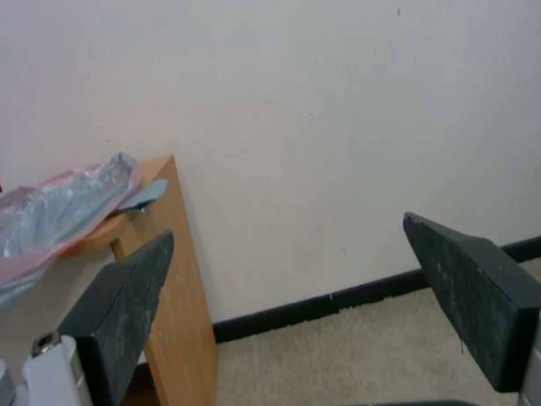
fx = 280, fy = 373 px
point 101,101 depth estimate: 66.3 cm
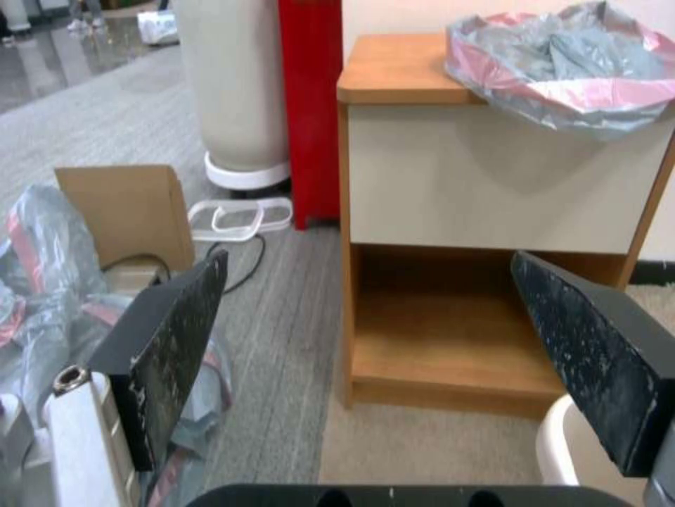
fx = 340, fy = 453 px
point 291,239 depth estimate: 102.6 cm
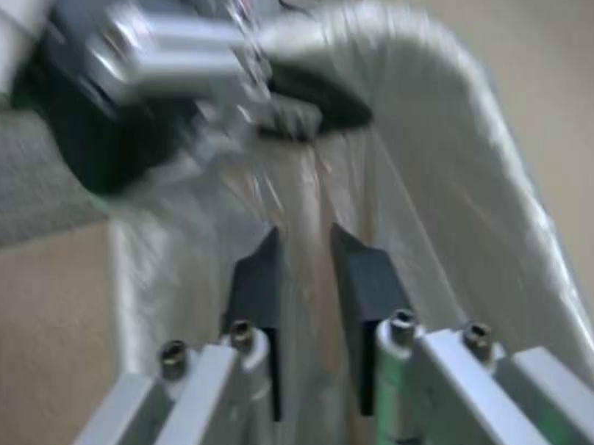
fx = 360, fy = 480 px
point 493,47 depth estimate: 28.7 cm
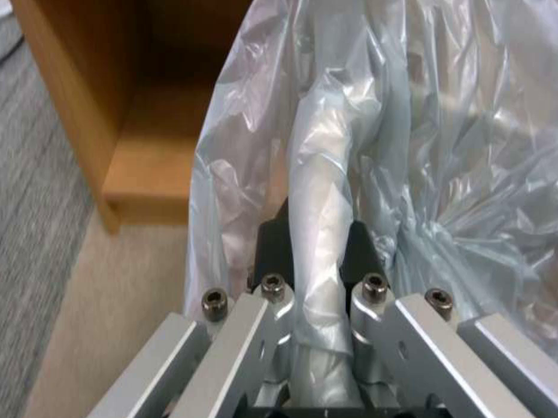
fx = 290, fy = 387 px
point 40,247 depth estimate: 40.1 cm
